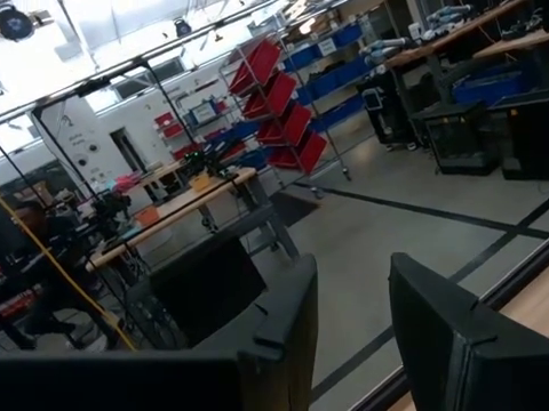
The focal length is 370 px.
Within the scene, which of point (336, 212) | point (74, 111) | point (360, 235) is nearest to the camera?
point (360, 235)

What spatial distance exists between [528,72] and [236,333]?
3558 mm

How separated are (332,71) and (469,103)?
179.5 centimetres

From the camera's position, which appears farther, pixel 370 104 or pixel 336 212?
pixel 370 104

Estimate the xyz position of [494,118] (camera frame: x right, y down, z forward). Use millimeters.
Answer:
(1527, -609, 2422)

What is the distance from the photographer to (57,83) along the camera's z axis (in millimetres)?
4235

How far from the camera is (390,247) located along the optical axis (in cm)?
248.1

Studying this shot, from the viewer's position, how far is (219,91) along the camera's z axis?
4485mm

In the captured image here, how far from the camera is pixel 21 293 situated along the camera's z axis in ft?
8.760

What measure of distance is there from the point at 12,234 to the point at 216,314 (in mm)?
1382

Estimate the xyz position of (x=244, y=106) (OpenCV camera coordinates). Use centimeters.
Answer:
(-30.2, -101.7, 387.2)

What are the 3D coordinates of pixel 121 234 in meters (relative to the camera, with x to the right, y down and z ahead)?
(-1.052, 0.204, 2.686)

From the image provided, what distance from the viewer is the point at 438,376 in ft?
0.223

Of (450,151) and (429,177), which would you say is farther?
(429,177)

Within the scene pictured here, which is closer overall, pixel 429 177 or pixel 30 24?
pixel 429 177

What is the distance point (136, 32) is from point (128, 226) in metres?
2.949

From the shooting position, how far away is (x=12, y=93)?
13.386 feet

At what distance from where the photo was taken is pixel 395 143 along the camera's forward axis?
4363mm

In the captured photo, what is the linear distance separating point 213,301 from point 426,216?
1.597 meters

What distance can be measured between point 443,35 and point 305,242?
2.360 metres

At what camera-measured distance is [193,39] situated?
459.0 centimetres

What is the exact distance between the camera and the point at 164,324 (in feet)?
8.406

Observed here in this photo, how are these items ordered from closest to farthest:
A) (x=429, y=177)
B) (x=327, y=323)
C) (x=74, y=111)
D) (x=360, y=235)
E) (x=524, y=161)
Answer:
(x=327, y=323), (x=524, y=161), (x=360, y=235), (x=429, y=177), (x=74, y=111)
